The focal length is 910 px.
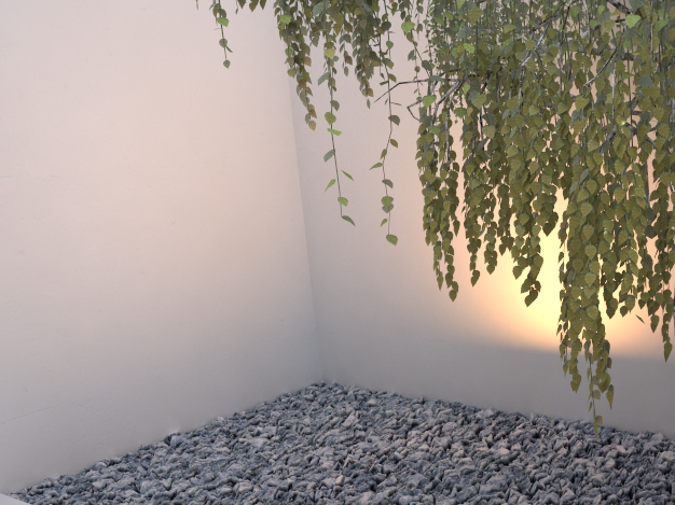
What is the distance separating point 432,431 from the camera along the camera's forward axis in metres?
3.71

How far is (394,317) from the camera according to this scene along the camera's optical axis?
13.9 ft

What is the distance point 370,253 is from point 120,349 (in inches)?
42.6

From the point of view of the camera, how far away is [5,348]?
376 cm

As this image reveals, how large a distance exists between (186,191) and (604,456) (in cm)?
213

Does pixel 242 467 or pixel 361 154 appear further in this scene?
pixel 361 154

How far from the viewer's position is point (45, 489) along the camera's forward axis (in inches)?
149

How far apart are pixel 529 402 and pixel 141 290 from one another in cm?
166

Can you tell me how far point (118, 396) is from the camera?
159 inches

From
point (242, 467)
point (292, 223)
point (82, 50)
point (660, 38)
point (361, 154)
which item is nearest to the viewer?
point (660, 38)

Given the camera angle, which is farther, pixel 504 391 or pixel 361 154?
pixel 361 154

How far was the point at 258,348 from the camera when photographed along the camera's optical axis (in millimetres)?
4453

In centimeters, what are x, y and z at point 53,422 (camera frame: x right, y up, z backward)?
(-102, -65, -387)

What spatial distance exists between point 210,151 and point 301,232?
60 centimetres

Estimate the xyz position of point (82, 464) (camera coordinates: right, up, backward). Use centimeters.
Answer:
(-94, -83, -395)

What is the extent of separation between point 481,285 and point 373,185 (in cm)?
73

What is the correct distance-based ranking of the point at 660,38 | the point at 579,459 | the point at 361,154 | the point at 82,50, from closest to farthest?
1. the point at 660,38
2. the point at 579,459
3. the point at 82,50
4. the point at 361,154

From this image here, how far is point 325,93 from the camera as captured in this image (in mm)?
4334

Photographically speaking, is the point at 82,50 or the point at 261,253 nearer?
the point at 82,50

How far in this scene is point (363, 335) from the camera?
4.41m

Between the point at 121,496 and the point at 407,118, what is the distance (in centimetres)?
181

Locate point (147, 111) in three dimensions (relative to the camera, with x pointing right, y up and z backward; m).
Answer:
(-0.75, 0.57, -4.07)

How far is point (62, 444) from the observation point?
3898 mm
